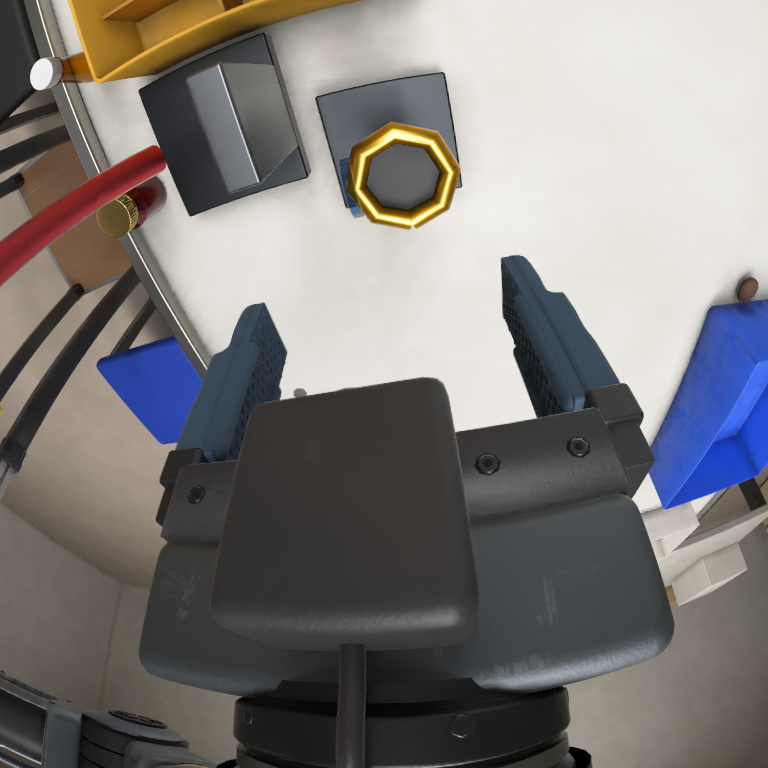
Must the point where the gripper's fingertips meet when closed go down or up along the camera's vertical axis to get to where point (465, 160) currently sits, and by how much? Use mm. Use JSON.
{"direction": "up", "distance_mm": 234}

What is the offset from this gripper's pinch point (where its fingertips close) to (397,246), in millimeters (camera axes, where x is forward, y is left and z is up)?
(333, -17, 148)

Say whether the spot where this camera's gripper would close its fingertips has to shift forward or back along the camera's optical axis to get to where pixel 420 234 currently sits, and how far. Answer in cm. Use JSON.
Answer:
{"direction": "forward", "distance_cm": 32.1}

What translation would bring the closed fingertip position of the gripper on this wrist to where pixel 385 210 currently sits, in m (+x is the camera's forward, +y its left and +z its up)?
(0.106, 0.000, 0.093)

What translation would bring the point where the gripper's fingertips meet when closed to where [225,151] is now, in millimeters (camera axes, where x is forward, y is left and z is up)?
(74, 114, 135)

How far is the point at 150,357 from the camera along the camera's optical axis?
1027 millimetres

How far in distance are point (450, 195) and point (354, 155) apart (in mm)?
73

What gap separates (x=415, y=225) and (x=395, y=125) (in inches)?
2.96

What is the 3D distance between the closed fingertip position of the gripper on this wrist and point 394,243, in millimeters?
363

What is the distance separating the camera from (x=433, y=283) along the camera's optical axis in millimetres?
529

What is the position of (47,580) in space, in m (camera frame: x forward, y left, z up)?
(3.467, 4.639, -2.709)

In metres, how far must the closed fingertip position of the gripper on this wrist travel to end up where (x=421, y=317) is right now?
0.423

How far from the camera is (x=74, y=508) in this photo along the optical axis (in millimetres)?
2883

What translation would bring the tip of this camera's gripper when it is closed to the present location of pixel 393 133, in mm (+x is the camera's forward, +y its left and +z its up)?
(63, -5, 132)

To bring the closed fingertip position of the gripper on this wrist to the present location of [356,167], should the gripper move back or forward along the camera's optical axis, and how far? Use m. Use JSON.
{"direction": "forward", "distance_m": 0.080}

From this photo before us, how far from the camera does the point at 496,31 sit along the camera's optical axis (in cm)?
29.0

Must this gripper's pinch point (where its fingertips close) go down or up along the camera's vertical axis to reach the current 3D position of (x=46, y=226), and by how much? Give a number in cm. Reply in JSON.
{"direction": "up", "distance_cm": 7.7}

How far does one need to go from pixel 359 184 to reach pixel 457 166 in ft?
0.226

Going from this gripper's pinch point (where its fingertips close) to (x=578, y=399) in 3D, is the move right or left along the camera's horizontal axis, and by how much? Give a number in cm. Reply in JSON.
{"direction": "right", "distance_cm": 4.6}

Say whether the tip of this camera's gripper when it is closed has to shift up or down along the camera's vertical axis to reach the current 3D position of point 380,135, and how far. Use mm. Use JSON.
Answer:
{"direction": "up", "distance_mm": 131}
